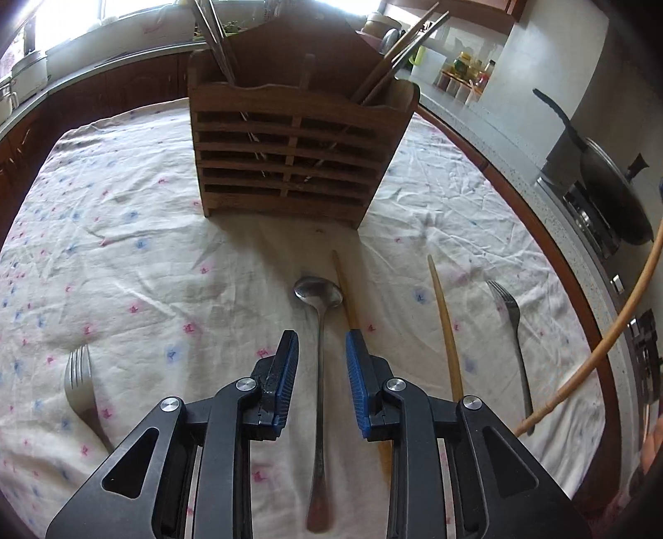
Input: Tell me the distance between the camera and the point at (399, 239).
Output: It's roughly 0.238 metres from the lens.
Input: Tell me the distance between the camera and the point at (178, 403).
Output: It's roughly 0.062 metres from the lens.
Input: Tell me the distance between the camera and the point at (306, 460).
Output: It's roughly 0.119 metres from the lens.
